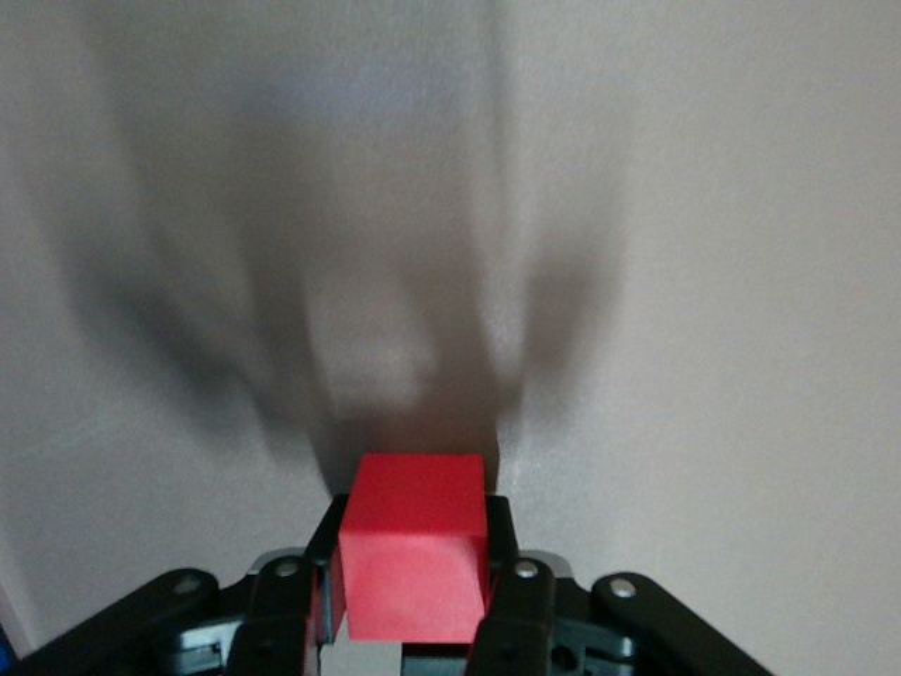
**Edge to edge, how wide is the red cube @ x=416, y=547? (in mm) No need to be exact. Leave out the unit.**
34

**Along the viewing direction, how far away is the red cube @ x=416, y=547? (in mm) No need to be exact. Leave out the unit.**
125

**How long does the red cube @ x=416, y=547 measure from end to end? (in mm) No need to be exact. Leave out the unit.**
48

